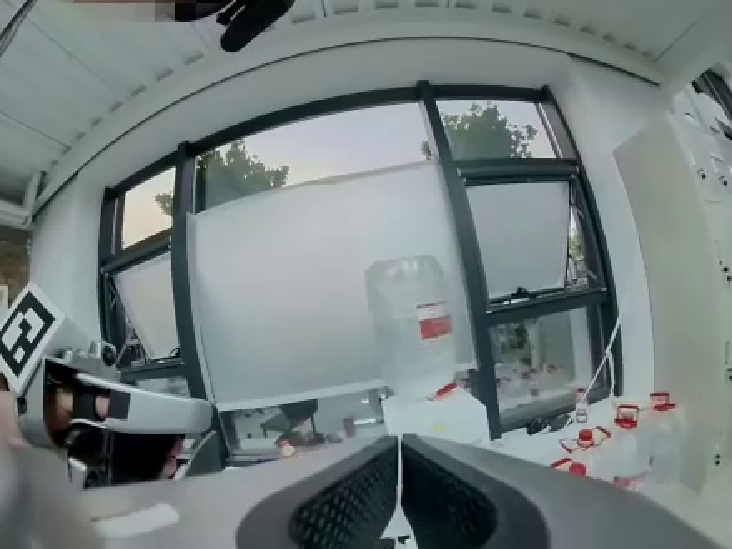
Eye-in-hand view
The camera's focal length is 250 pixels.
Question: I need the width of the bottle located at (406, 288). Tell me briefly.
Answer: About 22.6 cm.

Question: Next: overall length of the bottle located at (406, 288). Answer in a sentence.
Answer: It measures roughly 42.1 cm.

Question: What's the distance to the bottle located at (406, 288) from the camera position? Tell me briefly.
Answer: About 72.1 cm from the camera.

